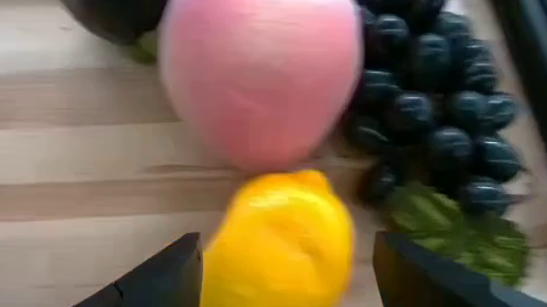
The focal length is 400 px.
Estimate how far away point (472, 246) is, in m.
0.148
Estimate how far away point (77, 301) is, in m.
0.157
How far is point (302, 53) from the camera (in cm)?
13.3
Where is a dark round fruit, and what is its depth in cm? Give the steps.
Position in the image: (496, 159)
Edge pixels: (498, 136), (498, 181)
Apparent size = 181 - 136 = 45 px
True size ≈ 1.9 cm
Distance from the camera = focal length * true size / apparent size = 400 * 1.9 / 45 = 16.9 cm
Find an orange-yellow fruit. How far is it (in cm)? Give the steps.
Position in the image: (277, 254)
Edge pixels: (215, 236), (336, 302)
Apparent size = sqrt((336 - 215)^2 + (302 - 236)^2) = 138 px
True size ≈ 4.3 cm
Distance from the camera = focal length * true size / apparent size = 400 * 4.3 / 138 = 12.5 cm
